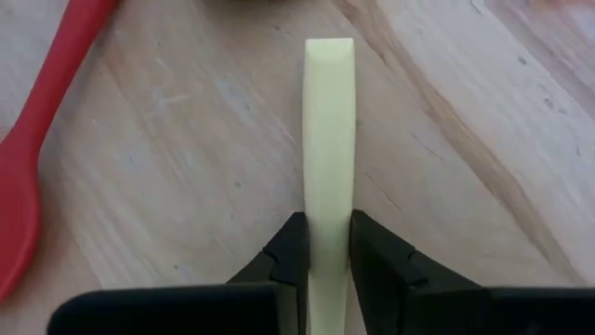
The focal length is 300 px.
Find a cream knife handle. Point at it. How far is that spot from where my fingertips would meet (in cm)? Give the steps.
Where the fingertips would meet: pixel (327, 223), depth ≈ 11.0 cm
Cream knife handle: pixel (330, 140), depth ≈ 10.1 cm
Forward = object depth − fingertip depth = 10.1 − 11.0 = -0.9 cm
Right of the fingertips ≈ 0.0 cm
Down from the fingertips ≈ -2.9 cm
Straight-line distance = √(forward² + right² + down²) = √((-0.9)² + 0.0² + (-2.9)²) = 3.0 cm
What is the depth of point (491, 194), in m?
0.103
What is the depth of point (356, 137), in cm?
10.7
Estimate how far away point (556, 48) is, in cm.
10.6
